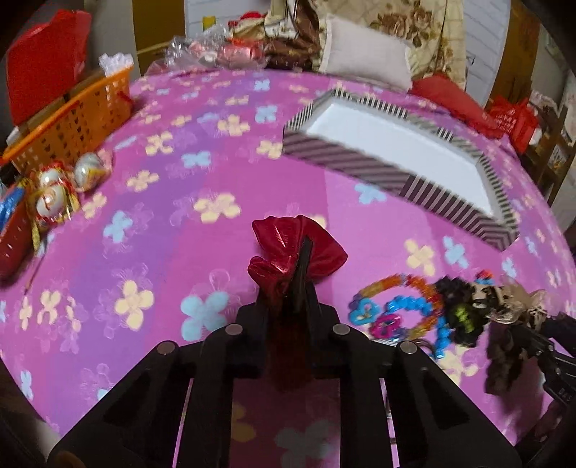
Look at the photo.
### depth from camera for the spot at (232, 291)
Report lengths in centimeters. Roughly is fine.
Close to 15 cm.

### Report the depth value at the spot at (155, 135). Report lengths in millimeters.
Maybe 271 mm.

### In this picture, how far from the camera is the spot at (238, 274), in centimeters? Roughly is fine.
Around 16 cm.

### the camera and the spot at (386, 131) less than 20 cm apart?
no

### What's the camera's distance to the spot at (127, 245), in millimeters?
169 mm, roughly.

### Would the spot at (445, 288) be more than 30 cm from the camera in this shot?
no

